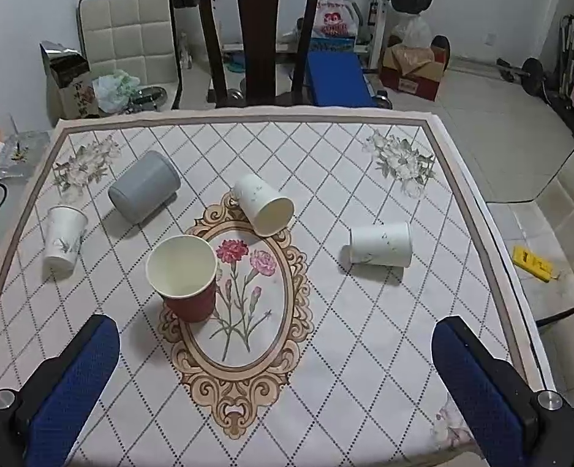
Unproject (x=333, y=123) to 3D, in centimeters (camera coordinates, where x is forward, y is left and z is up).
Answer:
(77.7, -10.0, 23.3)

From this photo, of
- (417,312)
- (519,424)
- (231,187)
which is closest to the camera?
(519,424)

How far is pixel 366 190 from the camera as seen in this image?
2.178 ft

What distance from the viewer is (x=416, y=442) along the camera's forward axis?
410 millimetres

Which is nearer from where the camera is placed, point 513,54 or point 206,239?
point 206,239

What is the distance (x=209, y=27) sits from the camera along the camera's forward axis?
1151mm

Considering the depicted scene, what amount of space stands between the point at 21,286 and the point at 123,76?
1021 millimetres

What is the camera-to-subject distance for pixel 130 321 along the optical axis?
0.49m

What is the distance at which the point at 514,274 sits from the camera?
561 mm

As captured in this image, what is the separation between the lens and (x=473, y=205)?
25.70 inches

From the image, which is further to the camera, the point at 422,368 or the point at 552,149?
the point at 552,149

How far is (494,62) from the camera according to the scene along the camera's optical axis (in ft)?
8.15

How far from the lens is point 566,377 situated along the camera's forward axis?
42.56 inches

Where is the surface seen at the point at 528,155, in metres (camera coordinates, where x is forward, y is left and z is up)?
(1.904, -1.458, 0.442)

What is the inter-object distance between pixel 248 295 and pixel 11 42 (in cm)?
102.6

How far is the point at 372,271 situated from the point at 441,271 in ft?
0.38

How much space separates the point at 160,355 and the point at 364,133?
0.58 m

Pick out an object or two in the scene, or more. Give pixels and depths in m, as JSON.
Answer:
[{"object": "white paper cup", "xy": [379, 245], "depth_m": 0.528}]
